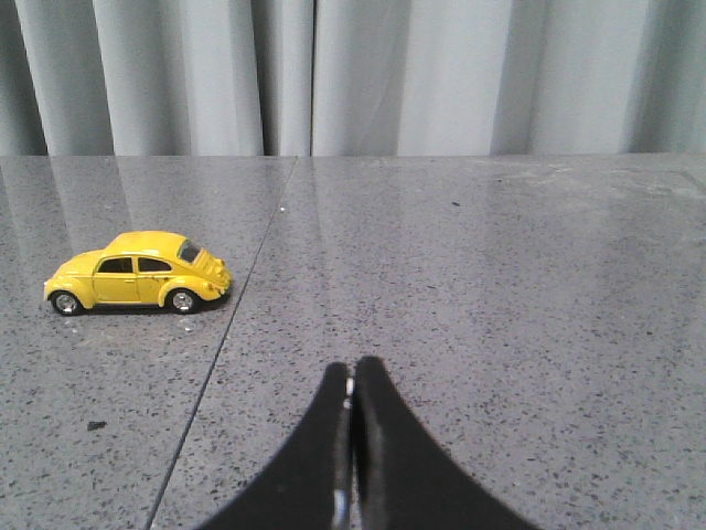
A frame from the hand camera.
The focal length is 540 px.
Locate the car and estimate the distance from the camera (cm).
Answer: (139, 272), 31.9 cm
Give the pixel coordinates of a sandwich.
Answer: This image doesn't seem to have a sandwich in it.
